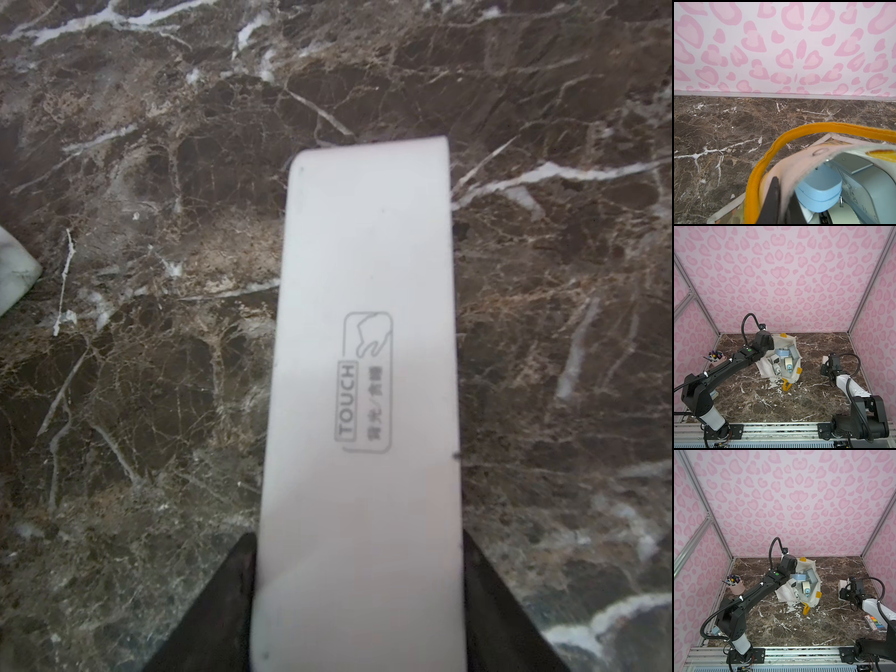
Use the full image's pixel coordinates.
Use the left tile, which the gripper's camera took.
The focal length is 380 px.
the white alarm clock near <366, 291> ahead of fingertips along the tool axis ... 1.0 in
